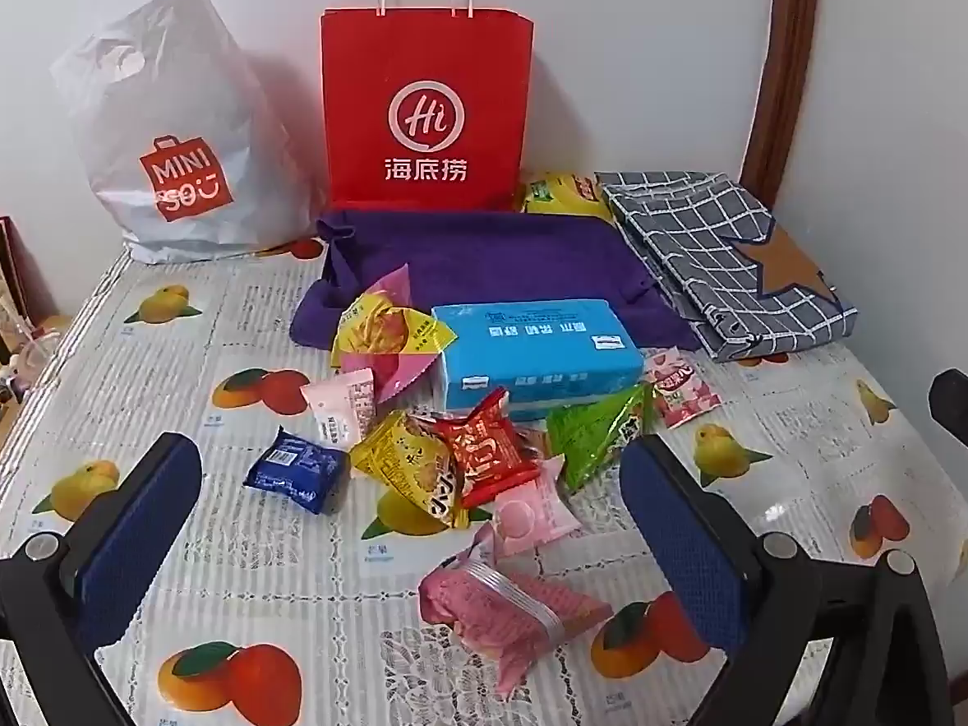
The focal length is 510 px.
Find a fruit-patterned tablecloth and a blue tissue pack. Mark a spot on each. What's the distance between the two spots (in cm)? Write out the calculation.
Fruit-patterned tablecloth: pixel (273, 554), depth ≈ 27.5 cm
Blue tissue pack: pixel (535, 352), depth ≈ 35.7 cm
Difference across the image ≈ 21.1 cm
Depth difference = 35.7 - 27.5 = 8.2 cm
Distance = sqrt(difference across the image^2 + depth difference^2) = sqrt(21.1^2 + 8.2^2) = 22.6 cm
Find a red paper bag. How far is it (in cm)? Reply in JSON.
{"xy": [426, 104], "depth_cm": 52.9}
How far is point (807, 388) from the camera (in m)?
0.39
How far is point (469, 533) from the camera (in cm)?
29.2
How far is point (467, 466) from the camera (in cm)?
30.5
